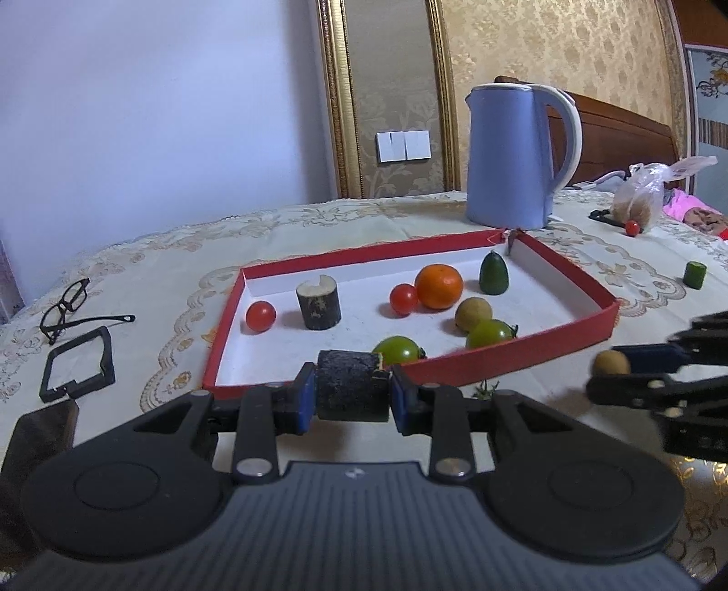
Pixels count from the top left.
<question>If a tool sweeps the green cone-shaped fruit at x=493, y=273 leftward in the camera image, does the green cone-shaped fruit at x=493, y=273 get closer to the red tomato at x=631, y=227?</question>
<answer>No</answer>
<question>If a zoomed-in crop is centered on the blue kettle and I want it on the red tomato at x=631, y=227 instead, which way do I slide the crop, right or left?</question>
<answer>Right</answer>
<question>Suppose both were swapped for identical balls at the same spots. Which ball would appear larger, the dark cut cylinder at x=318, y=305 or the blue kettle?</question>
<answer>The dark cut cylinder</answer>
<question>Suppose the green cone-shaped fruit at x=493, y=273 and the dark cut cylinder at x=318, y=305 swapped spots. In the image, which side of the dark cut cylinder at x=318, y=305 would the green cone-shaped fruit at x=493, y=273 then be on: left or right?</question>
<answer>Left</answer>
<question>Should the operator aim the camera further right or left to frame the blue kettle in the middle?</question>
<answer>Right</answer>
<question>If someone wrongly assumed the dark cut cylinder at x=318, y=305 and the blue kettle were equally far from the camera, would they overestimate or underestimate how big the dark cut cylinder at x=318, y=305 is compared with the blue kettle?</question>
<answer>Overestimate</answer>
